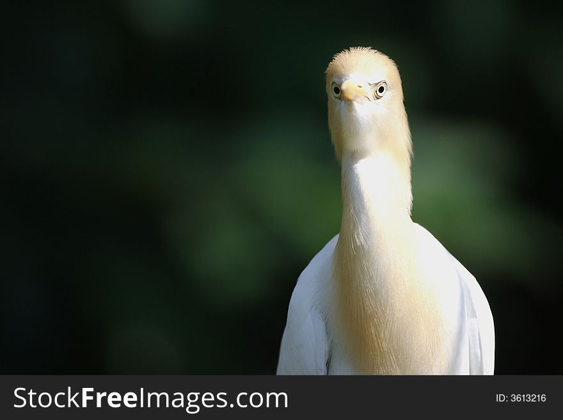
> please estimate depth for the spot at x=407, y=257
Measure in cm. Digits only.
65.0
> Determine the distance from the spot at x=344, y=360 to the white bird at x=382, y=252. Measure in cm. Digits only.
8.6
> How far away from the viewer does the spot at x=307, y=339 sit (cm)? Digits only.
70.5
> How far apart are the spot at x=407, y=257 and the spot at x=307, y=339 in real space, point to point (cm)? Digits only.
9.6
